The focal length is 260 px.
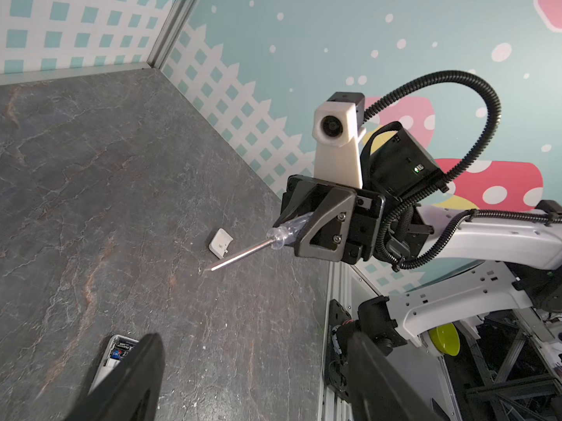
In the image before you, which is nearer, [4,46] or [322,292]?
[4,46]

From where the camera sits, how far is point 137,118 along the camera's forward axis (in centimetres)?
51.3

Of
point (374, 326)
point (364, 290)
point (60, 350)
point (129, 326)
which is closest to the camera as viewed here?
point (60, 350)

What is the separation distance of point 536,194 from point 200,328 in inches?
31.21

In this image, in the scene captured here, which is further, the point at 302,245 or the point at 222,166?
the point at 222,166

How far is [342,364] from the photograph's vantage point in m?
0.561

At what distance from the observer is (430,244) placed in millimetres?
368

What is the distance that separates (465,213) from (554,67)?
1.380 feet

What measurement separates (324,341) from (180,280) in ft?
1.146

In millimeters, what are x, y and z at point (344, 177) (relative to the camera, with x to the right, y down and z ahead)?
(60, -31, 263)

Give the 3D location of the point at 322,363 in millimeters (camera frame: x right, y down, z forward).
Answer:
(80, 284, 544)

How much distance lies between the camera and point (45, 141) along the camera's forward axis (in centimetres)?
34.9

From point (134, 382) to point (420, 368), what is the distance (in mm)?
960

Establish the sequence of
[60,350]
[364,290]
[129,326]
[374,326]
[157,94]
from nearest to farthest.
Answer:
[60,350], [129,326], [374,326], [157,94], [364,290]

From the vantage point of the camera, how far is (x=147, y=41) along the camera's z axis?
623 millimetres

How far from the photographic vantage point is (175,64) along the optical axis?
70.0 cm

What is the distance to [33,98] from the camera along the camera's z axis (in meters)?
0.367

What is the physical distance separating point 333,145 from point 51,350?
0.345m

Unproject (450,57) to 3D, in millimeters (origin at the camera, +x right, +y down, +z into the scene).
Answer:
(351, -302, 579)

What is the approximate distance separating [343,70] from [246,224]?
409 millimetres

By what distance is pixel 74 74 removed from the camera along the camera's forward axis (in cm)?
46.0

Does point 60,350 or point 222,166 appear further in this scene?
point 222,166

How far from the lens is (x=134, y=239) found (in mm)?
379
